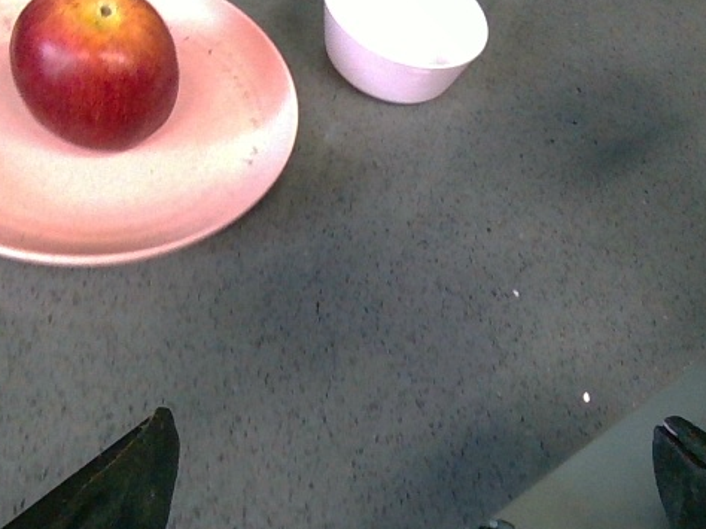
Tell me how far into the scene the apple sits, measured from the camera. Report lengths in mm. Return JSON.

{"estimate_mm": 281}

